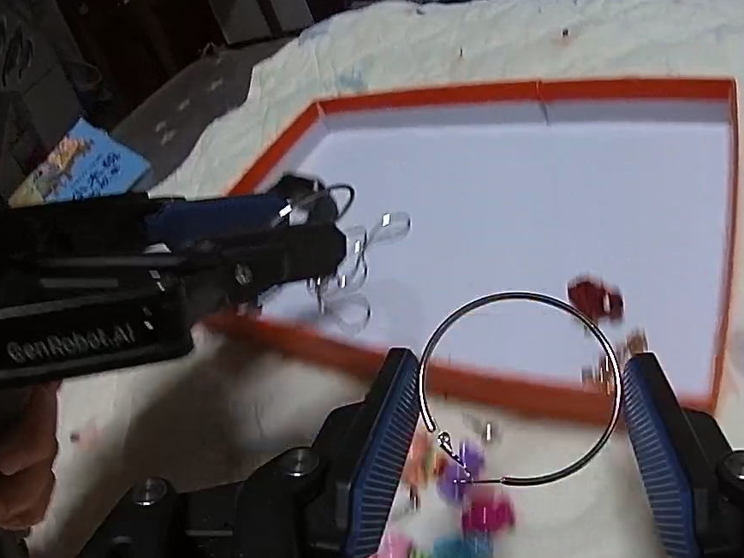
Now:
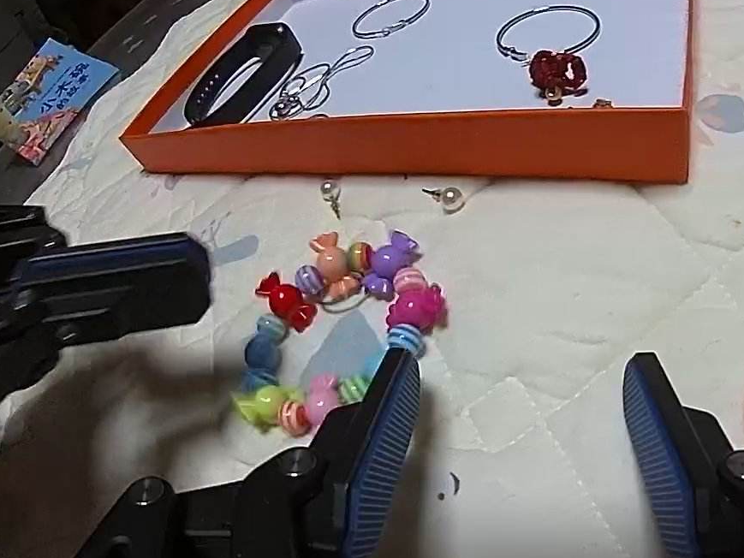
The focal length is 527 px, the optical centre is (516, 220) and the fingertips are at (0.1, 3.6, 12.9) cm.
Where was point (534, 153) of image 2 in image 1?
[569, 408]
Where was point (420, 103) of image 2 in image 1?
[460, 298]
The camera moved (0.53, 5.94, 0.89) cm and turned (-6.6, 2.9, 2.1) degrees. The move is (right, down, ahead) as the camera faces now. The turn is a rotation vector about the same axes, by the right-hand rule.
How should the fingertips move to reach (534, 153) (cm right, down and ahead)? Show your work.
Same point in image 1: (569, 408)
Lens distortion: small
Without the rotation = (569, 408) rotated by (6.6, -2.9, -2.1) degrees = (546, 340)
Disparity in y = 340 - 153 = 187 px
Pixels from centre = 340 - 220 = 120 px
Depth = (focal length * move down - pixels from centre * move ahead) / disparity = (527 * 5.94 - 120 * 0.89) / 187 = (3130.38 - 106.8) / 187 = 3023.58 / 187 = 16.2 cm
Right of the camera = (x - centre x) * depth / focal length = (534 - 516) * 16.2 / 527 = 0.6 cm
Down from the camera = (y - centre y) * depth / focal length = (153 - 220) * 16.2 / 527 = -2.1 cm
Offset = (right, down, depth) - fingertips = (0.6, -2.1, 16.2) - (0.1, 3.6, 12.9) = (0.5, -5.7, 3.3) cm
Between the fingers? no
